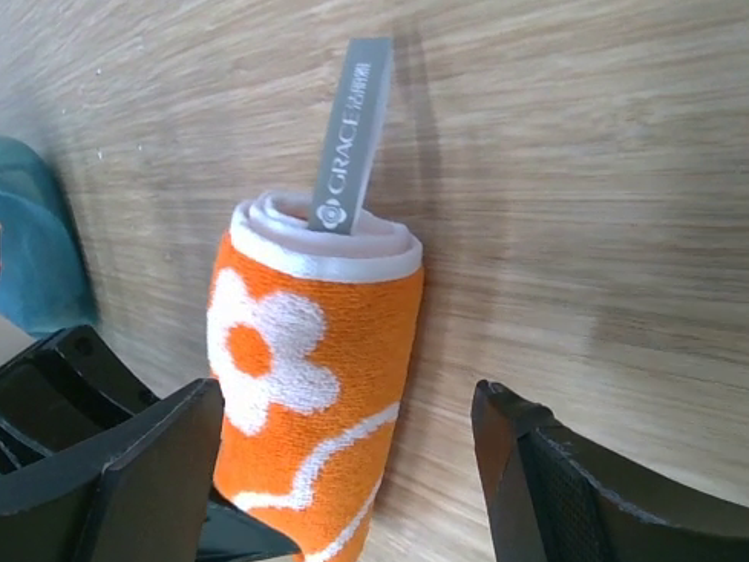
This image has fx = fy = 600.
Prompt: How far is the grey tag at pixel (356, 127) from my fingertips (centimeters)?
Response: 7.1 cm

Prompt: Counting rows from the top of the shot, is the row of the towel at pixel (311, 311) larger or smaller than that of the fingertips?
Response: Smaller

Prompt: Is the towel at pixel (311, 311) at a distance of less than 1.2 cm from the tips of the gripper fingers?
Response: No

